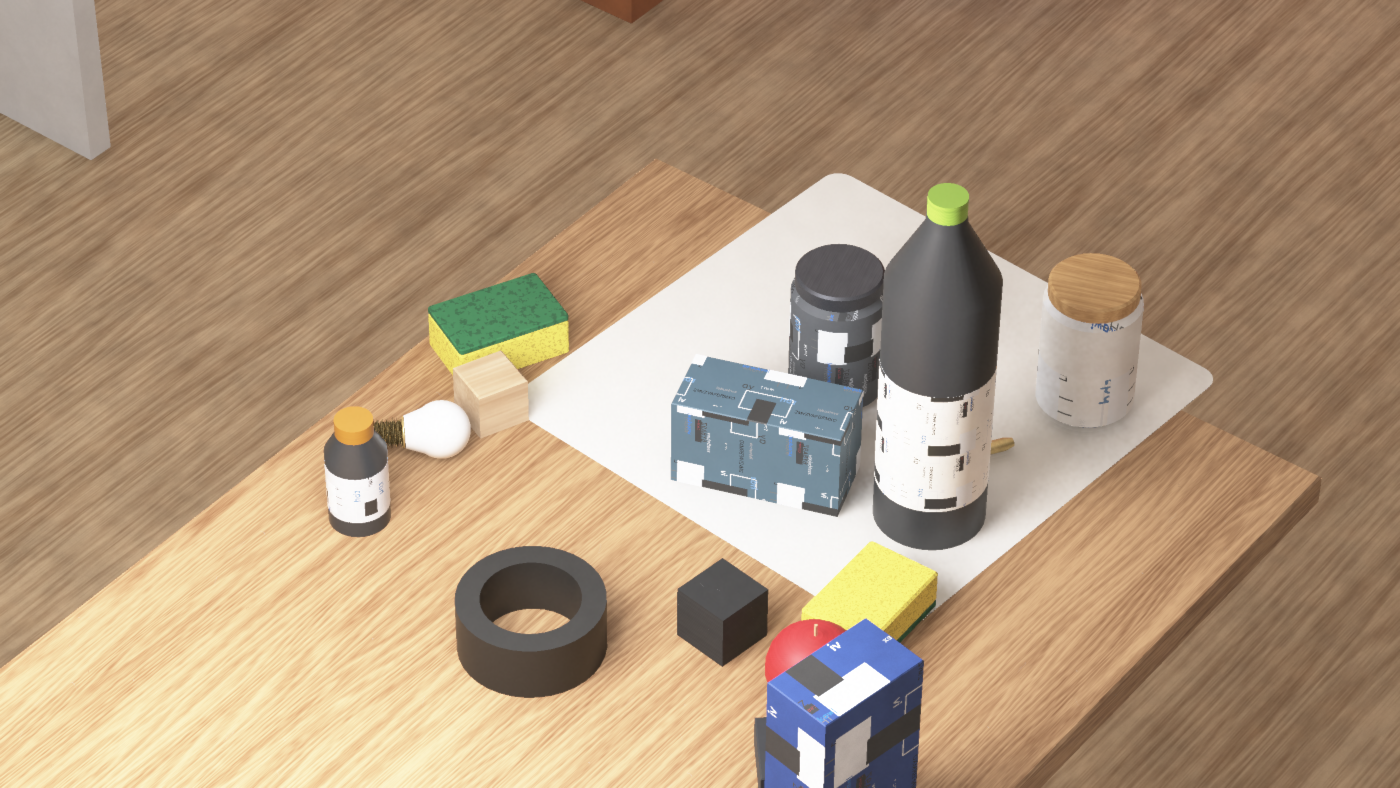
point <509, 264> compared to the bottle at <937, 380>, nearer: the bottle at <937, 380>
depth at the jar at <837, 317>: 3.09 m
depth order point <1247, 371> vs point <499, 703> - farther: point <1247, 371>
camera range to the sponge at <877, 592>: 2.96 m
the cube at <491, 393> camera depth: 3.11 m
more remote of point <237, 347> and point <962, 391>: point <237, 347>
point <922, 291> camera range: 2.89 m
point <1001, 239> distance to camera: 4.56 m
